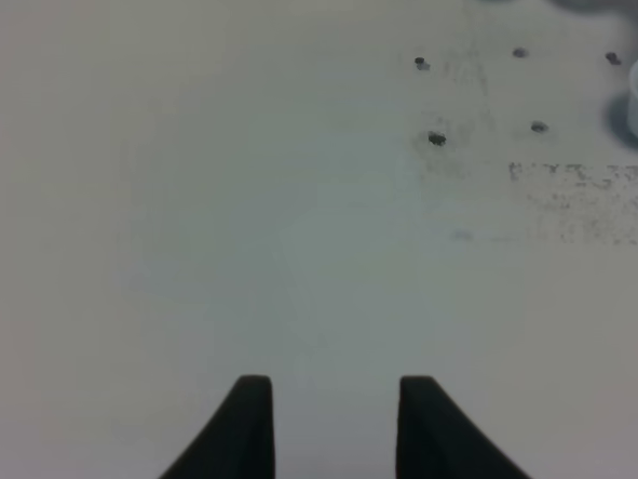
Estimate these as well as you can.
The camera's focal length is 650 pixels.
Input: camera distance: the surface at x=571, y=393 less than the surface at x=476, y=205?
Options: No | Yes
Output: Yes
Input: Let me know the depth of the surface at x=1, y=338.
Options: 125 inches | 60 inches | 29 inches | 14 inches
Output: 14 inches
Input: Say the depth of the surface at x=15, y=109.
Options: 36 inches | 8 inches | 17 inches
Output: 17 inches
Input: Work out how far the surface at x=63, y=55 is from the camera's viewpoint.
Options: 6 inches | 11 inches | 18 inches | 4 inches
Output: 18 inches
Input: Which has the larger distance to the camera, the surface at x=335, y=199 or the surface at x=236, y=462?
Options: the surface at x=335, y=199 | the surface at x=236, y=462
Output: the surface at x=335, y=199
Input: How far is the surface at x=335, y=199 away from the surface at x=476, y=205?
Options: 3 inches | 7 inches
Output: 3 inches
